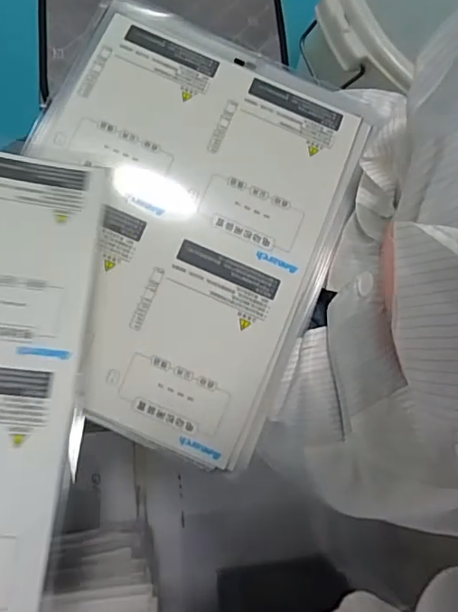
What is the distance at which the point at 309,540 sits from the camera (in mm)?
1137

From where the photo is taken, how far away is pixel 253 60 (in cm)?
52.6

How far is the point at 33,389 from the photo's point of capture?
42.8 centimetres

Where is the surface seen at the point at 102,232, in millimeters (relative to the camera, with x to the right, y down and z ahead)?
(-119, -69, 489)

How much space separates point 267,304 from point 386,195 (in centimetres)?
14.5

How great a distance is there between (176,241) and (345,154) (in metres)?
0.19

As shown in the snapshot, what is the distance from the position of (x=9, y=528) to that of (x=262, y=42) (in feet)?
2.12

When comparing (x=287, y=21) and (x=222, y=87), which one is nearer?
(x=222, y=87)

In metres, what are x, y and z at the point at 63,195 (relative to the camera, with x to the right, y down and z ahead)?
(-0.152, -0.101, 0.471)

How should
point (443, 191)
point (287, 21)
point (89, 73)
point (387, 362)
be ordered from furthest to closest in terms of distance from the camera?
point (287, 21), point (89, 73), point (387, 362), point (443, 191)

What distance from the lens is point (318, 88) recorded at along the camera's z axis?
1.759ft

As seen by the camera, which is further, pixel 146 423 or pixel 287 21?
pixel 287 21

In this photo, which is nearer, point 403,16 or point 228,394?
point 228,394

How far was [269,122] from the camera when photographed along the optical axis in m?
0.52

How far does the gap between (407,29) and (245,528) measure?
972 millimetres

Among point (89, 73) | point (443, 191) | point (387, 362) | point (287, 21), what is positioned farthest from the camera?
point (287, 21)

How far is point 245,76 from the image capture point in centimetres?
51.7

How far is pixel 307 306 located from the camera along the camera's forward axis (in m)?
0.53

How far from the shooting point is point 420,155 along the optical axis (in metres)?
0.32

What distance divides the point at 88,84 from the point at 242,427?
359mm

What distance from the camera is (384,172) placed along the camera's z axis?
459 mm

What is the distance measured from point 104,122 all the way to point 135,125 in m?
0.03

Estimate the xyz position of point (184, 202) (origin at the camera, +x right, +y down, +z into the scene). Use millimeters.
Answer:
(-42, -99, 499)
